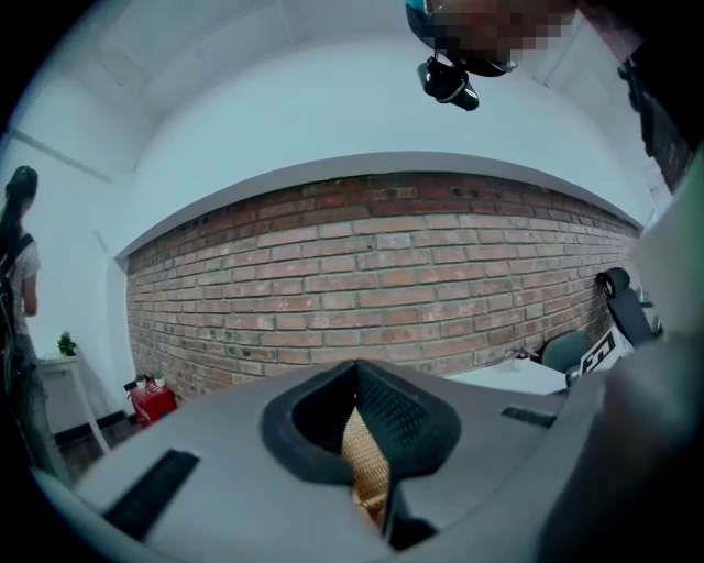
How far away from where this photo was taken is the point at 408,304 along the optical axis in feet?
1.57

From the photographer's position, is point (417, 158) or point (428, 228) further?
point (428, 228)

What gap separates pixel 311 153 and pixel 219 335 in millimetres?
727

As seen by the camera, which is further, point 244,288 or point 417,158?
point 244,288

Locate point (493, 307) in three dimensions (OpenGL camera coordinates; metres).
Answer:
(0.461, -0.089, -0.447)

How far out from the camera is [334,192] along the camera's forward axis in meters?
0.53

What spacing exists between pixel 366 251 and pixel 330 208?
0.20 m

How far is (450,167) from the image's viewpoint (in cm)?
43.2

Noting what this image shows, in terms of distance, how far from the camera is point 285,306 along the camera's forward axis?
0.52 metres

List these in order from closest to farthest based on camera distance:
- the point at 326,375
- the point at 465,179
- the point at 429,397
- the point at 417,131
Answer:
the point at 429,397 < the point at 326,375 < the point at 417,131 < the point at 465,179

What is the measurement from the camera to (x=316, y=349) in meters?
0.49

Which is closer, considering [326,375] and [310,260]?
[326,375]

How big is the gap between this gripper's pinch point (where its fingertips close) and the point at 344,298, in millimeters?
391

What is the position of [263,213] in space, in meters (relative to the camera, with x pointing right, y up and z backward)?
(-0.337, 0.251, -0.557)

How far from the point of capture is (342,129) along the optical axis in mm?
402

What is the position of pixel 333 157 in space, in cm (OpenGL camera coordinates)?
(-5.3, 34.1, -39.8)

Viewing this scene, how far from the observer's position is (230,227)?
570 millimetres

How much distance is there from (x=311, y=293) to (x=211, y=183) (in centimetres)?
55.0

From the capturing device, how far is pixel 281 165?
41.0 centimetres

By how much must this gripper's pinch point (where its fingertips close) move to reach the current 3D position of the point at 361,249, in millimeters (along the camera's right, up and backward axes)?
(18, 151, -399)

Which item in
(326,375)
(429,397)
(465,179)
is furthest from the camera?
(465,179)

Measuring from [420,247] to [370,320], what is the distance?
10.78 inches

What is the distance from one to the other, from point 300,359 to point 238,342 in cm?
25.9

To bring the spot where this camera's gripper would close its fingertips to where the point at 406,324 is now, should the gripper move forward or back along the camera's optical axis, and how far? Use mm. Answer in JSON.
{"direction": "forward", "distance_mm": 363}

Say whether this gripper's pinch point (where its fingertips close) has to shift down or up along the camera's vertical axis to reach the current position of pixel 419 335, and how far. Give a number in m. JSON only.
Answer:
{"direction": "down", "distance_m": 0.114}

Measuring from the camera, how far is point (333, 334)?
0.49 metres

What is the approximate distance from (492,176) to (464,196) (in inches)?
7.82
